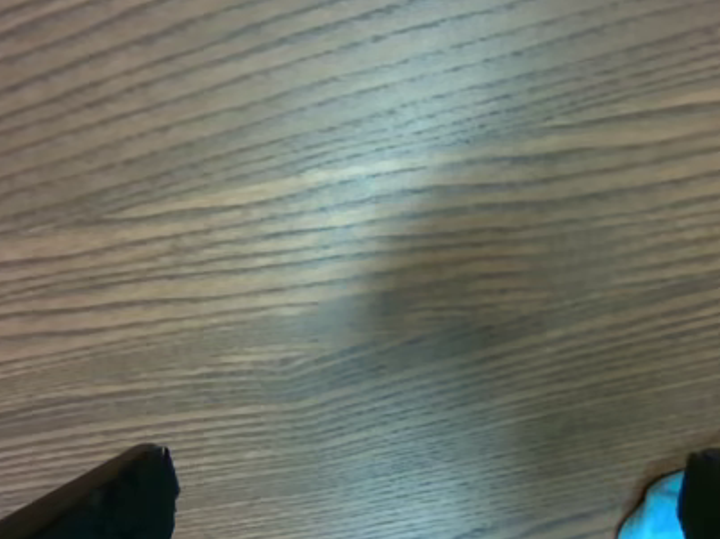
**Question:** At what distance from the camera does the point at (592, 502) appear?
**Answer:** around 23.9 cm

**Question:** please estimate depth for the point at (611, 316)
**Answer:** around 22.6 cm

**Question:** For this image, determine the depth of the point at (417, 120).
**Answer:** around 22.4 cm

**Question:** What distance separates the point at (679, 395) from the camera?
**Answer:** around 22.7 cm

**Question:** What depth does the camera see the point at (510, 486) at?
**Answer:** around 24.3 cm

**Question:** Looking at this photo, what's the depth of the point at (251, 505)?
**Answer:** around 26.1 cm

